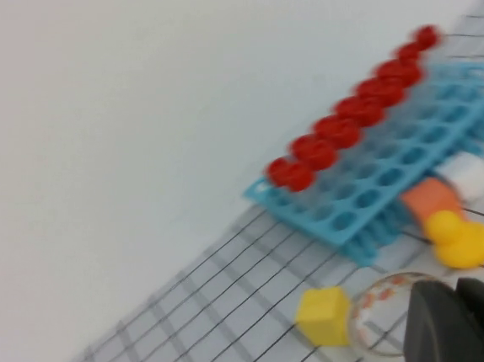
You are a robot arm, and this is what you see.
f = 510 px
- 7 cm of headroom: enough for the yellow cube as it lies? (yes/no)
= yes
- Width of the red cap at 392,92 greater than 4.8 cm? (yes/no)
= no
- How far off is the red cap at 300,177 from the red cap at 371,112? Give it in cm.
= 9.1
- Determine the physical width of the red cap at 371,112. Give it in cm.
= 2.5
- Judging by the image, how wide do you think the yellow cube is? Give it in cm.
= 4.1
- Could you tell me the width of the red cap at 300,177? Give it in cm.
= 2.5
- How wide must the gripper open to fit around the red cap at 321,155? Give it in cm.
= 2.7
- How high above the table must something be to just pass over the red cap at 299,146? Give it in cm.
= 10.5
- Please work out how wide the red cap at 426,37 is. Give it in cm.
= 2.3
